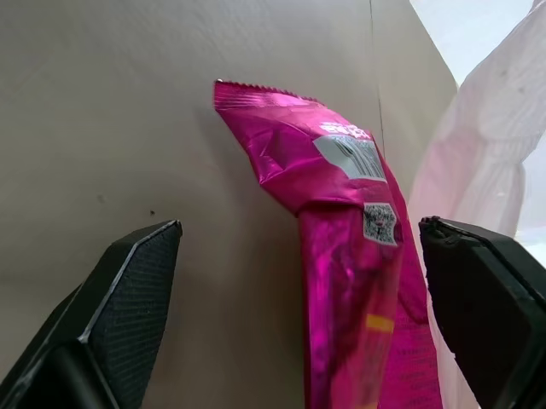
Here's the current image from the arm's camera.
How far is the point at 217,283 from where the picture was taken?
11.0 centimetres.
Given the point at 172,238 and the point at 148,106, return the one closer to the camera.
The point at 172,238.
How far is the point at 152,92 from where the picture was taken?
12.5 centimetres.
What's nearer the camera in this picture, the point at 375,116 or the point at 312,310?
The point at 312,310.
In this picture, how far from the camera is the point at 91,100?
10.9 centimetres.
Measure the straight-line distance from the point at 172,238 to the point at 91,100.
5.5 centimetres.
